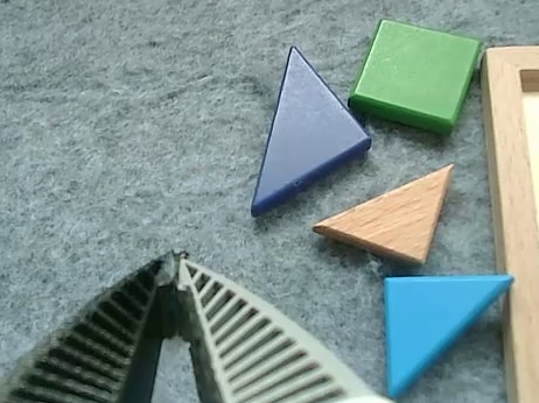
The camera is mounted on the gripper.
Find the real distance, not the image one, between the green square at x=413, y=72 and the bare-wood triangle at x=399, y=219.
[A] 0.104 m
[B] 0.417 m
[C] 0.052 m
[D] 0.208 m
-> C
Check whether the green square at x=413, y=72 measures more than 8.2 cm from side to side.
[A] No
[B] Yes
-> A
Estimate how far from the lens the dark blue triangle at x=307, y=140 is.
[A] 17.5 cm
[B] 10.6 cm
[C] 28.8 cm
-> A
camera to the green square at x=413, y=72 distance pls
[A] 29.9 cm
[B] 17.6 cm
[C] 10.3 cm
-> B
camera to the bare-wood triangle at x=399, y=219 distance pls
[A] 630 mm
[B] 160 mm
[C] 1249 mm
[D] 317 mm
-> B
